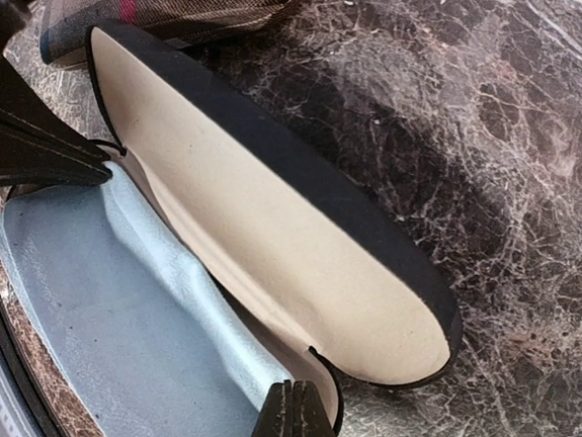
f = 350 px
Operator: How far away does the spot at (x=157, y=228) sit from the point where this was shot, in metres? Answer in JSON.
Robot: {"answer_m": 0.114}
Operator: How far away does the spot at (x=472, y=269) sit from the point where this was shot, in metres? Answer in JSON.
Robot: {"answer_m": 0.100}
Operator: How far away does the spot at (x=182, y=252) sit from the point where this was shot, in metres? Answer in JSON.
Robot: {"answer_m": 0.110}
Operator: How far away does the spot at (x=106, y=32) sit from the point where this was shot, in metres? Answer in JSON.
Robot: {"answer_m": 0.085}
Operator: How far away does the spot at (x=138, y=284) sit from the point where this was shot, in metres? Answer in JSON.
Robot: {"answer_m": 0.109}
